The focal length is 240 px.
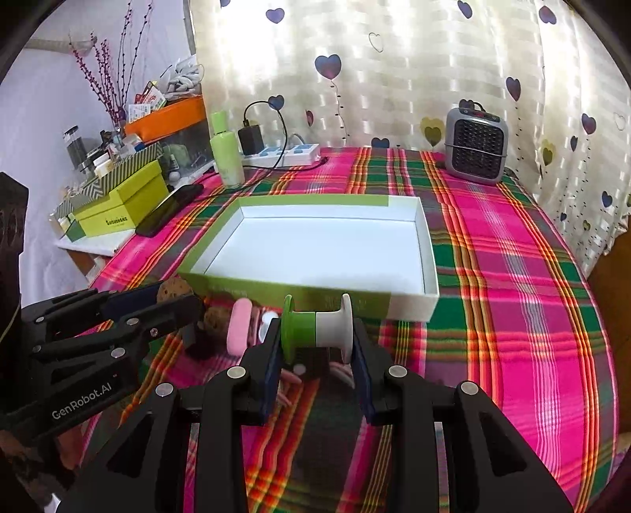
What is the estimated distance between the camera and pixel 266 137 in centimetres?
60.0

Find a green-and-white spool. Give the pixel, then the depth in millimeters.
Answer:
[317,328], 100 millimeters

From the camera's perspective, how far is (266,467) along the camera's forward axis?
4.57 inches

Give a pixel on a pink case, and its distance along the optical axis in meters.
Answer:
[239,326], 0.178 meters

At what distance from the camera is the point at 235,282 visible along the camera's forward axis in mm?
199

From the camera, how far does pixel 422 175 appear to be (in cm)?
37.6

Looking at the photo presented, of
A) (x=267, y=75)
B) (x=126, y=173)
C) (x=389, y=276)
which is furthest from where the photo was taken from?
(x=267, y=75)

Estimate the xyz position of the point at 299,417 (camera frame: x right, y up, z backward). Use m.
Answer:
(-0.010, -0.104, -0.142)

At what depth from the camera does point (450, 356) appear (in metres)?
0.154

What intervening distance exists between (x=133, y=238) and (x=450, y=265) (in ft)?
1.662

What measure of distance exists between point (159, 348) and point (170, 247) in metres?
0.178

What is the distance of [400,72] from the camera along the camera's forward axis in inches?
15.49

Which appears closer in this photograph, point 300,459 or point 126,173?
point 300,459

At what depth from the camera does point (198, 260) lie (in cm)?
24.7

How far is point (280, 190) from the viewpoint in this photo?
384 mm

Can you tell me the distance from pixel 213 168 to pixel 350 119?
1.216 ft

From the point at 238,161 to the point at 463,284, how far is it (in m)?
0.410

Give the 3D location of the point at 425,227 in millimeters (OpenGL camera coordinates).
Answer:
(110, 37, -219)

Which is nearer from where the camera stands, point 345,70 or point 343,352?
point 343,352
